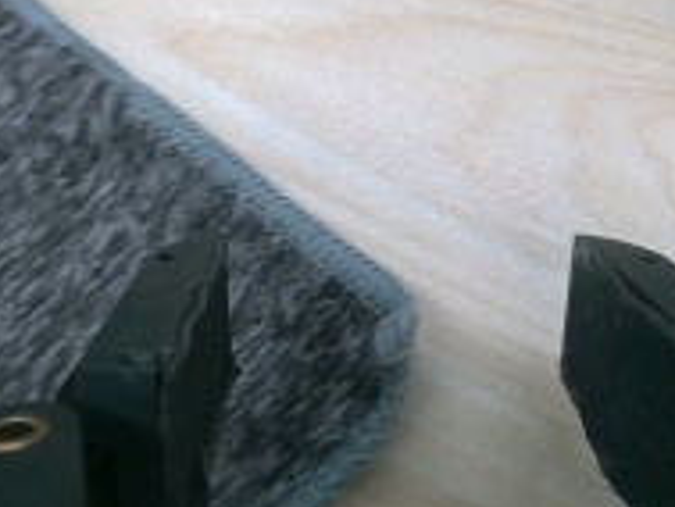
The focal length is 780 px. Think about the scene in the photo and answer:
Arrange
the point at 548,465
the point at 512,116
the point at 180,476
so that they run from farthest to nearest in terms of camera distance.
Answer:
the point at 512,116 > the point at 548,465 > the point at 180,476

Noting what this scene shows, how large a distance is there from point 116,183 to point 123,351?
74mm

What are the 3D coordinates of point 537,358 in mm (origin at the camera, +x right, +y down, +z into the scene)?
(31, 16, 120)

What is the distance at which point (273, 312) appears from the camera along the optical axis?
12.6 centimetres

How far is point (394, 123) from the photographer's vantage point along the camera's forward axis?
0.138 meters

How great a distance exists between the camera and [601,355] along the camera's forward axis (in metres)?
0.087

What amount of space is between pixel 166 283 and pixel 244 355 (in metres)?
0.041

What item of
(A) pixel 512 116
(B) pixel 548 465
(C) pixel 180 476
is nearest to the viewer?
(C) pixel 180 476

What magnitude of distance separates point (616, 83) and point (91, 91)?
97mm

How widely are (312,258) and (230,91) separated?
38 mm

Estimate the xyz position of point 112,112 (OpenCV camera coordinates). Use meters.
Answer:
(-0.042, -0.027, 0.145)

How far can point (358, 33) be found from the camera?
0.480 feet

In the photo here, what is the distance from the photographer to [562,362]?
118 mm

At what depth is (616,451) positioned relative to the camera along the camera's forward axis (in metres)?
0.084

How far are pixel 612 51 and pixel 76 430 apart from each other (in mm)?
115

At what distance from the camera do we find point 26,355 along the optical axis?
0.382 ft

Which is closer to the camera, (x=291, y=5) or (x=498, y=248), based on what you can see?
(x=498, y=248)

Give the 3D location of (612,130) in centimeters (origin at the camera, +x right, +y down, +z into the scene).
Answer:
(4.7, -2.1, 13.3)

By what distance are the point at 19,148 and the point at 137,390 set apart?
0.300 feet

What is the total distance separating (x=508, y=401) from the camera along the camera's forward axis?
4.65 inches

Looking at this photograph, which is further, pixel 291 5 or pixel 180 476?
pixel 291 5

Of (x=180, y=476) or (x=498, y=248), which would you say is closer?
(x=180, y=476)

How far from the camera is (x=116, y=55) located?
0.493 ft
